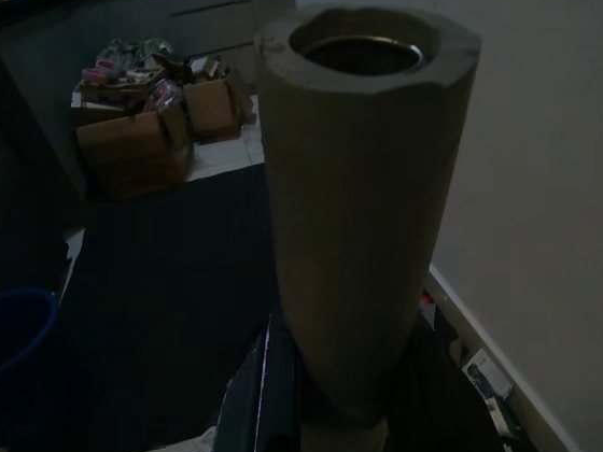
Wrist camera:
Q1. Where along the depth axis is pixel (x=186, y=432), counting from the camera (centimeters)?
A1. ~91 centimeters

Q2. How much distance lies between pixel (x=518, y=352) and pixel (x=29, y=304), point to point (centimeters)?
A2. ~100 centimeters

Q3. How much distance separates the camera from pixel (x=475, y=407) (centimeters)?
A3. ~7 centimeters

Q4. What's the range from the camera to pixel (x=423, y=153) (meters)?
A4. ~0.06 meters

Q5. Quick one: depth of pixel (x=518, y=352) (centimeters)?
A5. ~76 centimeters

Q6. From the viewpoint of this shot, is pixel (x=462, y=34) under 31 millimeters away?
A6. No

